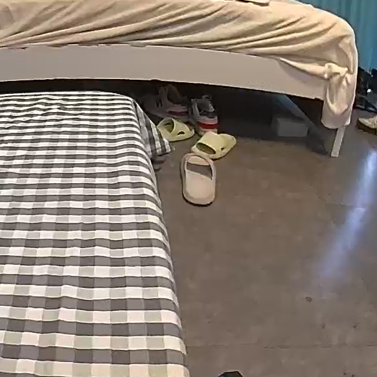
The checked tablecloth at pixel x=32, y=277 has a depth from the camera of 0.24 m.
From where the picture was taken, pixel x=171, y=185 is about 1.36 m away.
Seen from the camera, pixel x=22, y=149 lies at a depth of 0.39 m.
